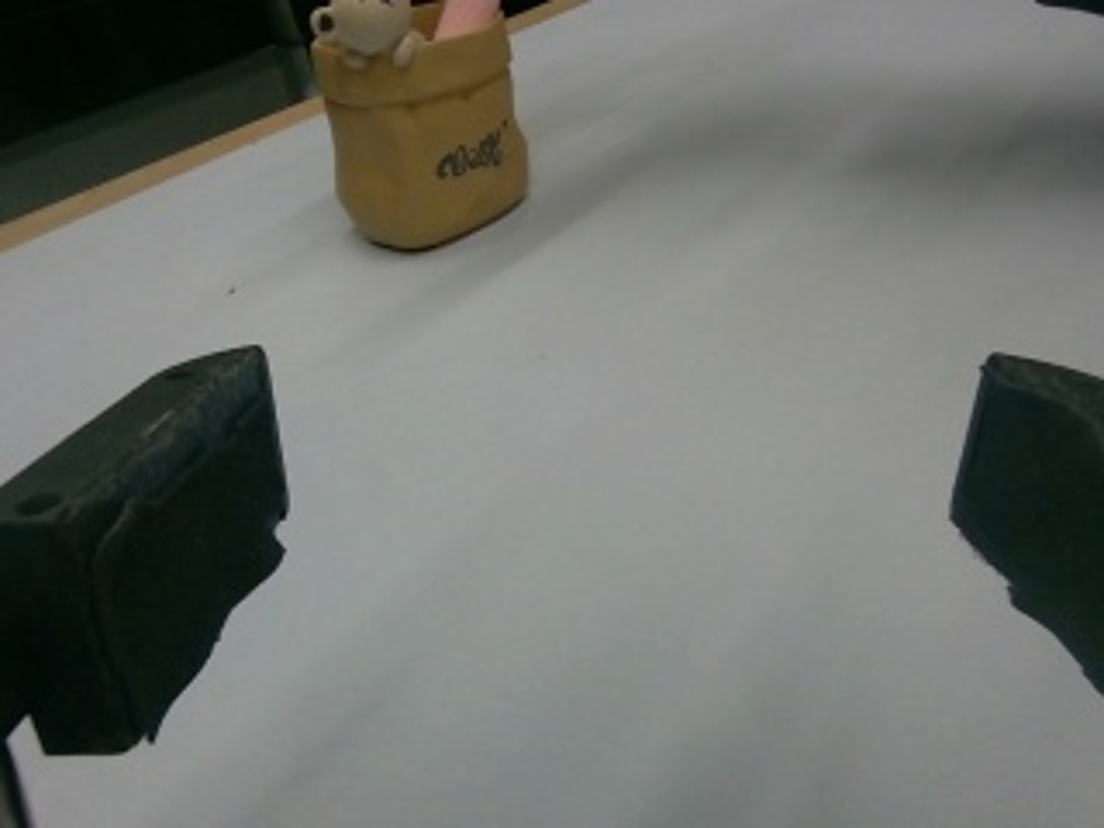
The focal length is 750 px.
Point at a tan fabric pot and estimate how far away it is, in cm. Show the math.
Position in the image: (426, 129)
Opposite edges: (412, 62), (442, 239)
Span in the image = √((442 - 412)² + (239 - 62)²) = 180 px
Physical span ≈ 6.7 cm
Distance = focal length · physical span / span in the image = 750 · 6.7 / 180 = 27.9 cm
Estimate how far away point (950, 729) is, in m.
0.145
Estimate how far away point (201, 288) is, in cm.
31.6
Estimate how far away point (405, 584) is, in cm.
18.7
